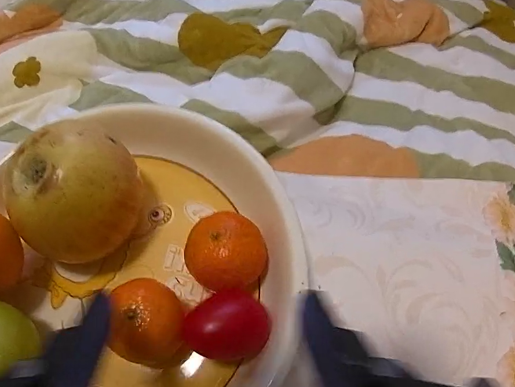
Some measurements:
> When the red tomato at (228, 325) is moved to the bowl at (262, 200), is the motion up or down in the image?
up
> With fingers that open to 8 centimeters, is the red tomato at (228, 325) too wide for the gripper to close around it?
no
